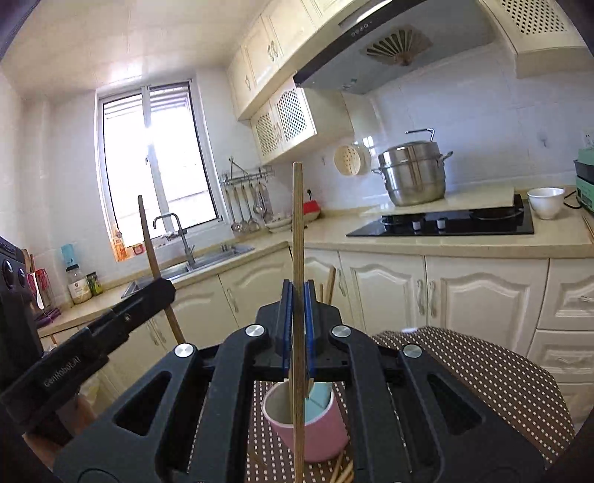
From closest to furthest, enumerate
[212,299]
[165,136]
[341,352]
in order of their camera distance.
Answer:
1. [341,352]
2. [212,299]
3. [165,136]

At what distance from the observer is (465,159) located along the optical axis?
2.677 feet

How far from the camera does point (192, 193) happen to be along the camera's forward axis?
5.049 ft

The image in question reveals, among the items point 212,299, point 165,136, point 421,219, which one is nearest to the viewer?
point 421,219

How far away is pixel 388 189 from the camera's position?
2.732 ft

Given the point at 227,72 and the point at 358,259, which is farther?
the point at 227,72

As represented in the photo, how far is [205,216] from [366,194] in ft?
3.772

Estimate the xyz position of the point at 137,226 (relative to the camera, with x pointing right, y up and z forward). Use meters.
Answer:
(-1.118, 0.043, 1.303)

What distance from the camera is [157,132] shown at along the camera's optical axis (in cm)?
134.4

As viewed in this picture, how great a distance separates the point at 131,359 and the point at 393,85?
189.3 centimetres

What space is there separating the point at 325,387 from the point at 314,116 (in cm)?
121.4

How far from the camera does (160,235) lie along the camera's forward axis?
4.447ft

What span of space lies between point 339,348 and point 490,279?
1.948ft

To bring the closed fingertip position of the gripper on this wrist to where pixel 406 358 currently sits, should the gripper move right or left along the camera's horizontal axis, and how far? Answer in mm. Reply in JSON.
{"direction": "right", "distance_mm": 32}

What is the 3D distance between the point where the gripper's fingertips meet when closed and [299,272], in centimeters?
2.5

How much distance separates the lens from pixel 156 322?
2.717 feet

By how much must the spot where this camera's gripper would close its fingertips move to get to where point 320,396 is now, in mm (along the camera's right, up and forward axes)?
(24, -152, 84)

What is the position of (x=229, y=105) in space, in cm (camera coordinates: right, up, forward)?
(-53.5, 98.5, 152.4)

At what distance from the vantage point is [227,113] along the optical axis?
152.5 cm

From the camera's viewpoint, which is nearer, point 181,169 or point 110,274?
point 110,274

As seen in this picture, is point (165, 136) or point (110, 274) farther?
point (165, 136)

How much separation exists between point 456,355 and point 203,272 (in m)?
1.003

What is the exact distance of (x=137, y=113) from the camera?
1238 millimetres

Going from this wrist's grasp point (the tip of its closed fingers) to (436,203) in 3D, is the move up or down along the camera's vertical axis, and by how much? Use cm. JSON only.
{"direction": "up", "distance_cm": 14.5}

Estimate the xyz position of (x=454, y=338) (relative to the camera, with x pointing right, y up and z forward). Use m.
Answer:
(0.273, -0.185, 0.300)

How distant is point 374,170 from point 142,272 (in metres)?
1.603

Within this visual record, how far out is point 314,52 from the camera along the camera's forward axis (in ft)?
2.778
